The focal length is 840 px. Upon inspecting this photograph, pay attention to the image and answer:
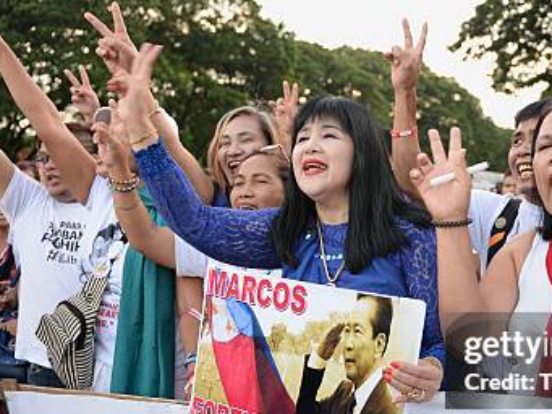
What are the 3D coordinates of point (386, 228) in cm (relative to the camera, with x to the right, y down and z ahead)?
(34, 7, 260)

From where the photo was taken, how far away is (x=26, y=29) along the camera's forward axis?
29.5 meters

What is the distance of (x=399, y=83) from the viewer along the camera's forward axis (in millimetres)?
3308

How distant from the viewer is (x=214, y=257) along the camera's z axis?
290cm

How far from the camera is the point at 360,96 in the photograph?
44962 mm

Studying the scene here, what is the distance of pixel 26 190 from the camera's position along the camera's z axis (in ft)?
13.0

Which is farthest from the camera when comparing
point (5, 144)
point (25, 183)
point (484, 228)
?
point (5, 144)

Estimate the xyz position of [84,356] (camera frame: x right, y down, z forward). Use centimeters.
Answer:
(-77, 61, 350)

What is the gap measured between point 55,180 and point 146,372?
41.1 inches

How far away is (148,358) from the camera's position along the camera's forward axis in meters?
3.37

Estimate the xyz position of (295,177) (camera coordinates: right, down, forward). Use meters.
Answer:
(0.06, -0.10, 2.77)

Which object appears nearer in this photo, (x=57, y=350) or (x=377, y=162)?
(x=377, y=162)

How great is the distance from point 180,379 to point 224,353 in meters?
0.93

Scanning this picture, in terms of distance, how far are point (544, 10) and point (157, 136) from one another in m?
30.1

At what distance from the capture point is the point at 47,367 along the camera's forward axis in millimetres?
3766

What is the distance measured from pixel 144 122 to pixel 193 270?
77 centimetres

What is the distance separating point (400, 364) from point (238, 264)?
2.63ft

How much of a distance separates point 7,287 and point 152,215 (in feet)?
6.29

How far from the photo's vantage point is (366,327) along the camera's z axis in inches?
92.7

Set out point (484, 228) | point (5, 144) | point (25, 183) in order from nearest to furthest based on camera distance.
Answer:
point (484, 228) < point (25, 183) < point (5, 144)

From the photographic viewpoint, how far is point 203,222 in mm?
2841

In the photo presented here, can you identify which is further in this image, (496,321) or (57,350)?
(57,350)
